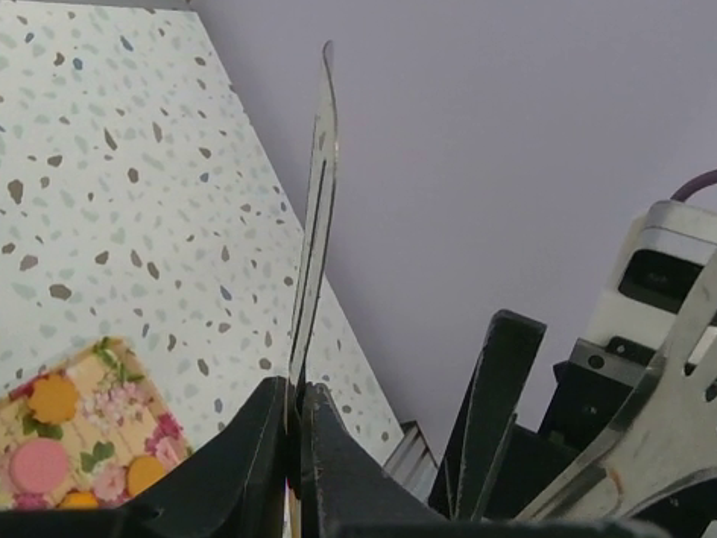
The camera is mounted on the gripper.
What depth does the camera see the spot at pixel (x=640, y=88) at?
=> about 67.7 centimeters
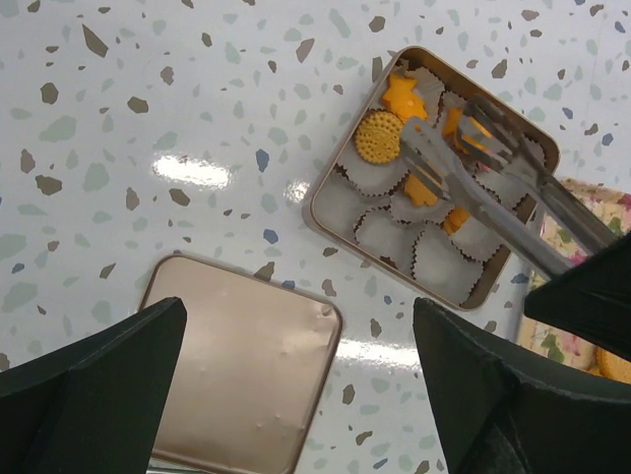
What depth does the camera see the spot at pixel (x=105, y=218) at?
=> about 36.0 centimeters
